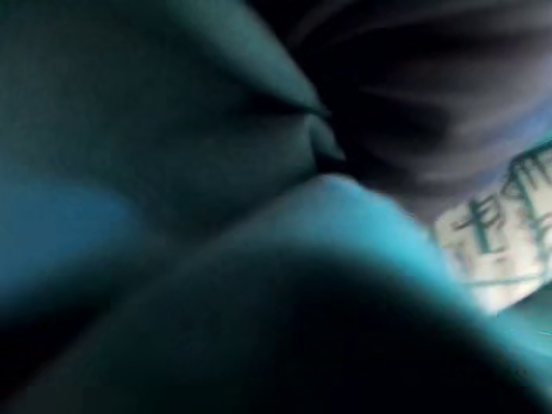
Input: the depth at point x=463, y=189 (centimeters)? No need to be exact. Digits only.
Output: 8
Input: I'm trying to figure out if point x=31, y=197 or point x=68, y=130 is closer to the camera. Which?
Output: point x=31, y=197
Input: Find the distance between point x=27, y=247 and the camera. I need it in centimeters. No need to be exact. Digits only.
Output: 3
Input: Tell which is farther away: point x=147, y=128 or point x=219, y=246.
Output: point x=147, y=128
Input: In three-dimensional space, how far apart are point x=463, y=189 and point x=27, y=247 (centimeters)? No need to be exact. Digits only.
Output: 10
Input: Tell me the distance between the camera and point x=509, y=115. I need it in centimeters. No need to be exact. Digits only.
Output: 5
